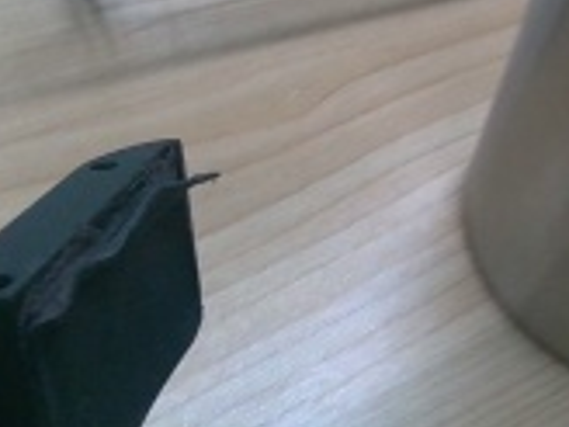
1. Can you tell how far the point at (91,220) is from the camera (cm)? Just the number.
8.3
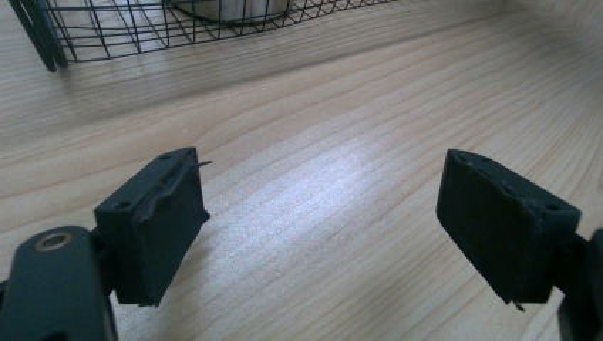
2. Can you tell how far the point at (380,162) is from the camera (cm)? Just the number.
15.0
